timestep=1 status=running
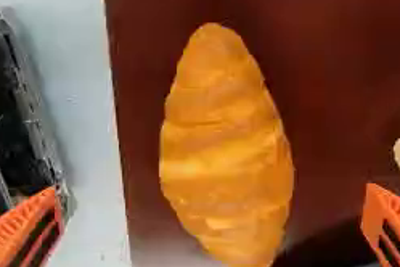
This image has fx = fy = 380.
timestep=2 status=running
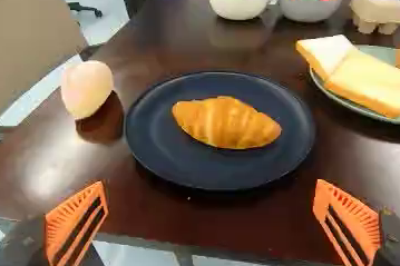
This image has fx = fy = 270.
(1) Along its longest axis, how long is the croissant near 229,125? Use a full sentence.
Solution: Lengthwise, the croissant near 229,125 comes in at around 5.0 inches.
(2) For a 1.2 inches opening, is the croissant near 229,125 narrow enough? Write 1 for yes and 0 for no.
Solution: 0
